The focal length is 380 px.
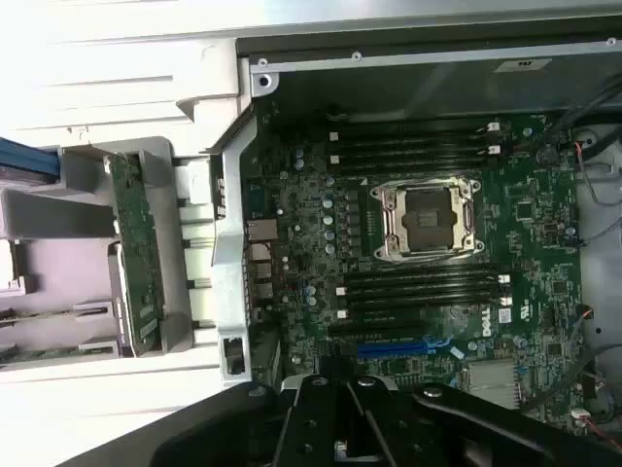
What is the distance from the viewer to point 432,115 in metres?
0.344

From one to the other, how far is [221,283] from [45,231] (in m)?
0.149

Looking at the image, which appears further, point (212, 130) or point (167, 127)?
point (167, 127)

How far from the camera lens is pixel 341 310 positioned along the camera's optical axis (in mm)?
336

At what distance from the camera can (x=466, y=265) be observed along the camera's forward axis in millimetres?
354

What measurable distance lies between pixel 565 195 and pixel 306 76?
11.18 inches

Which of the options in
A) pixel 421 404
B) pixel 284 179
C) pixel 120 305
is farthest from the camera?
pixel 284 179

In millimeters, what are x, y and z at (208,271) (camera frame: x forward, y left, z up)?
(370, 98, -33)

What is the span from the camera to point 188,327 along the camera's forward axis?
0.366m

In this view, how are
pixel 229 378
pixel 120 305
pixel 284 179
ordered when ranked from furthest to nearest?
1. pixel 284 179
2. pixel 120 305
3. pixel 229 378

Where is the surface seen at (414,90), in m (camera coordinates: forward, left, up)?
(0.281, -0.077, 0.109)

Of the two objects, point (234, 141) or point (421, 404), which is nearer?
point (421, 404)

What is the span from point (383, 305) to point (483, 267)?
0.327ft

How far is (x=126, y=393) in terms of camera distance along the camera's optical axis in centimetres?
37.0

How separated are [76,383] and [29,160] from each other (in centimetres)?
21.7

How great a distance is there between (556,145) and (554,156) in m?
0.011

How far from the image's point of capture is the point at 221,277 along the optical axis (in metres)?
0.202

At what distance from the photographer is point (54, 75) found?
14.42 inches

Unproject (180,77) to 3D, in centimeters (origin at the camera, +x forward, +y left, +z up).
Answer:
(20.5, 7.0, 8.7)

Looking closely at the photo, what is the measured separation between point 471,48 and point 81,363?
0.421 m

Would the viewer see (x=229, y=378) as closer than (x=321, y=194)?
Yes

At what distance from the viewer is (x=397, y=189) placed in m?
0.348

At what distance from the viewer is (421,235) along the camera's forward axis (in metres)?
0.351
